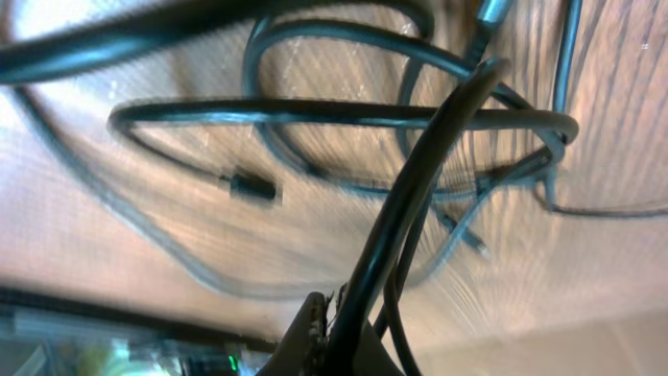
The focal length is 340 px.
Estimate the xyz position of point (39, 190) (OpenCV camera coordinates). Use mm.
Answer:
(-139, 1, 157)

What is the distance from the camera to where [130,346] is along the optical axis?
0.341 metres

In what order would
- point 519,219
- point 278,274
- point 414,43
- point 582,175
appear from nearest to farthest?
point 414,43, point 582,175, point 519,219, point 278,274

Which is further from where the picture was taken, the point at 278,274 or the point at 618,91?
the point at 278,274

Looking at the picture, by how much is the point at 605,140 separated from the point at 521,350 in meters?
0.749

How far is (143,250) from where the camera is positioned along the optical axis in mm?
218

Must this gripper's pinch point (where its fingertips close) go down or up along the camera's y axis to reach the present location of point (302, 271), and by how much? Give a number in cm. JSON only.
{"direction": "down", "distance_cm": 3.3}

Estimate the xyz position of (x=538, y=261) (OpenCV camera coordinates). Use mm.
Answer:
(193, 69, 321)

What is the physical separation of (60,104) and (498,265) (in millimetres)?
336

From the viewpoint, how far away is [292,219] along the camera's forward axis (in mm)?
205

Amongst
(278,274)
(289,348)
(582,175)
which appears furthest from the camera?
(278,274)

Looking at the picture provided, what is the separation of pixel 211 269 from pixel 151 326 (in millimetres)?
136

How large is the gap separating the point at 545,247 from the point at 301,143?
0.251 meters

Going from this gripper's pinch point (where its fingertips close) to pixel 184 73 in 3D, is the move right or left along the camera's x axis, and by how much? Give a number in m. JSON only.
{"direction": "left", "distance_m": 0.050}

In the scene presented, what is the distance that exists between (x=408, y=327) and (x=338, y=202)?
0.411 meters

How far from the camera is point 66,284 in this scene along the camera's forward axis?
25.2 cm

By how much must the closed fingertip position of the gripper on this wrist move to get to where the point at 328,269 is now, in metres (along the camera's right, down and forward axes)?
(-0.005, 0.033, 0.186)

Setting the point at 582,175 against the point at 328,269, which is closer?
the point at 582,175

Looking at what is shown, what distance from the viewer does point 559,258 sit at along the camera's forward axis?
0.322m

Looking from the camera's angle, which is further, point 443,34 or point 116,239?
point 116,239

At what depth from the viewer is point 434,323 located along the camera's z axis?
52.5cm

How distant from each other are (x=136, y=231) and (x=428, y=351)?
78.0 cm

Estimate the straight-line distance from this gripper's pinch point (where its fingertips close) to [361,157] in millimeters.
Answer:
82

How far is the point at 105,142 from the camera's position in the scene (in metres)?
0.136

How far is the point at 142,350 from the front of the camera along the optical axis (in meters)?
0.350

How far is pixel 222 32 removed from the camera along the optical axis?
10.3 cm

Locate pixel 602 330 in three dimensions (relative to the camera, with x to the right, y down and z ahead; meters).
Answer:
(0.562, 0.298, 0.705)
